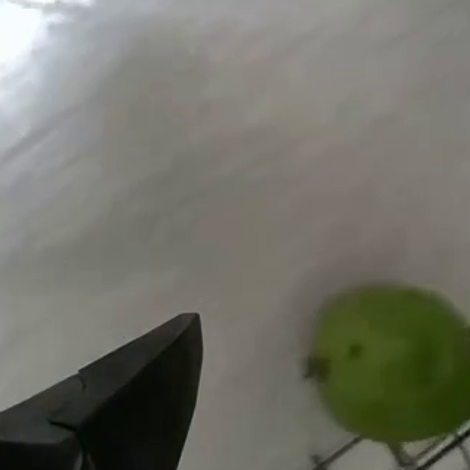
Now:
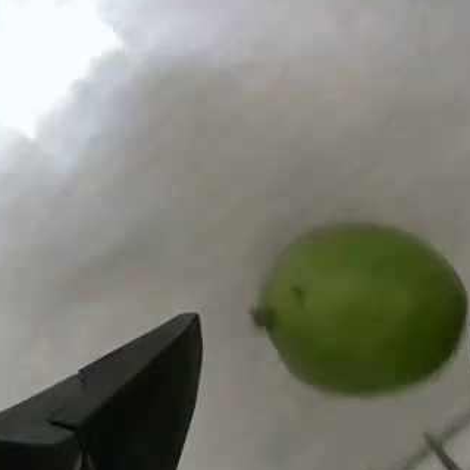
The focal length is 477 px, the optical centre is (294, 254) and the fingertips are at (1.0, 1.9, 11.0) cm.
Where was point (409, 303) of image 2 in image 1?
[452, 364]
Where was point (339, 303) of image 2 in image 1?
[389, 361]
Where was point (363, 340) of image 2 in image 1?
[407, 394]
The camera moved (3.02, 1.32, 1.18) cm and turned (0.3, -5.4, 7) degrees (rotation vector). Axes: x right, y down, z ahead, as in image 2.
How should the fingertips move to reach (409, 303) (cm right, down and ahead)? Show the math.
Match in image 1: (452, 364)
Lens distortion: small
Without the rotation = (452, 364) rotated by (-0.3, 5.4, -7) degrees = (517, 347)
Shift in x = 517 - 409 = 108 px
Pixels from centre = 517 - 294 = 223 px
Depth = (focal length · move right - pixels from centre · move ahead) / shift = (477 · 3.02 - 223 · 1.18) / 108 = (1440.54 - 263.14) / 108 = 1177.4 / 108 = 10.9 cm
Right of the camera = (x - centre x) · depth / focal length = (409 - 294) · 10.9 / 477 = 2.6 cm
Down from the camera = (y - centre y) · depth / focal length = (303 - 254) · 10.9 / 477 = 1.1 cm
Offset = (right, down, depth) - fingertips = (2.6, 1.1, 10.9) - (1.0, 1.9, 11.0) = (1.6, -0.8, -0.1) cm
Between the fingers? yes
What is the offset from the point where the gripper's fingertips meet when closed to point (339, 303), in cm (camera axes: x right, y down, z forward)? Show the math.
Match in image 1: (389, 361)
Lens distortion: small
Without the rotation = (389, 361) rotated by (-0.3, 5.4, -7) degrees = (450, 351)
Shift in x = 450 - 339 = 111 px
Pixels from centre = 450 - 294 = 156 px
Depth = (focal length · move right - pixels from centre · move ahead) / shift = (477 · 3.02 - 156 · 1.18) / 111 = (1440.54 - 184.08) / 111 = 1256.46 / 111 = 11.3 cm
Right of the camera = (x - centre x) · depth / focal length = (339 - 294) · 11.3 / 477 = 1.1 cm
Down from the camera = (y - centre y) · depth / focal length = (303 - 254) · 11.3 / 477 = 1.2 cm
Offset = (right, down, depth) - fingertips = (1.1, 1.2, 11.3) - (1.0, 1.9, 11.0) = (0.1, -0.7, 0.3) cm
Between the fingers? maybe
